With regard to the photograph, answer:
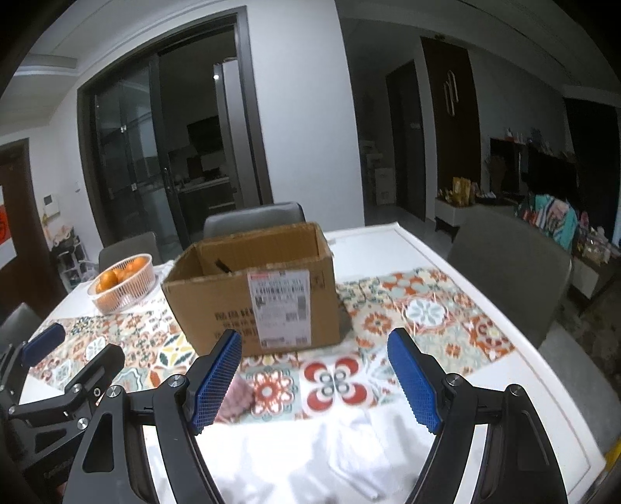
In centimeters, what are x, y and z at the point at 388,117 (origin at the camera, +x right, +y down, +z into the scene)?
(112.8, -226.6, 298.2)

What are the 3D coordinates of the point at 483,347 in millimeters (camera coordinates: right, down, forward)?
(258, 123, 283)

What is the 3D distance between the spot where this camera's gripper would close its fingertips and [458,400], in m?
0.084

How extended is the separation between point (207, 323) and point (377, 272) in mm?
365

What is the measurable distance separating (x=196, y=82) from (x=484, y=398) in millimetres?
4013

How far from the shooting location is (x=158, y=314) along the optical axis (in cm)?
47.0

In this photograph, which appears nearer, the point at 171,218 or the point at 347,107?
the point at 347,107

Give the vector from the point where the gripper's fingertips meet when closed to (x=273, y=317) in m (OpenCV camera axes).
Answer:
(-0.054, 0.029, 0.177)

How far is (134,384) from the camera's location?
0.288 metres

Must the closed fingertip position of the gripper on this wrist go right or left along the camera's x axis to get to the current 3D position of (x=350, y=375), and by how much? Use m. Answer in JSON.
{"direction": "right", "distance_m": 0.048}

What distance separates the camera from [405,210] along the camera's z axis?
128.23 inches

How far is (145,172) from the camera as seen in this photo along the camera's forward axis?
136.4cm

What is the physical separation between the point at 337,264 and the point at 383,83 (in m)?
3.592

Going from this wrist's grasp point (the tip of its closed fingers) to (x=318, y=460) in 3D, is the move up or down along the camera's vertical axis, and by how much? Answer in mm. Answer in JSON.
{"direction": "down", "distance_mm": 172}

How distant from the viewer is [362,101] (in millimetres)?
2983

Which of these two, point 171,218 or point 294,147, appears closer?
point 294,147

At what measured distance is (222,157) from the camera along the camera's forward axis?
125.95 inches

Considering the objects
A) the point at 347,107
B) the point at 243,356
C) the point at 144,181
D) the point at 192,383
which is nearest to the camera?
the point at 192,383

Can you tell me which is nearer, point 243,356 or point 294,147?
point 243,356

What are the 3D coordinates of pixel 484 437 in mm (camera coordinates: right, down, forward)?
(196, 197, 167)

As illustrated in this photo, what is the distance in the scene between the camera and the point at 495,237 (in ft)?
1.396

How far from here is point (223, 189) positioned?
3.160 metres

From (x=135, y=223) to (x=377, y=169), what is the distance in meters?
3.152

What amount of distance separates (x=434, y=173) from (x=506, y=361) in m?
2.536

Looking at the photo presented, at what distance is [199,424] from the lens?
0.203 ft

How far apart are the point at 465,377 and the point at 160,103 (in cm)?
202.4

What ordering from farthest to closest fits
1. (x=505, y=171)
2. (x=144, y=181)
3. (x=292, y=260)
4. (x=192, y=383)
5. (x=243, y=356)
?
(x=505, y=171) → (x=144, y=181) → (x=292, y=260) → (x=243, y=356) → (x=192, y=383)
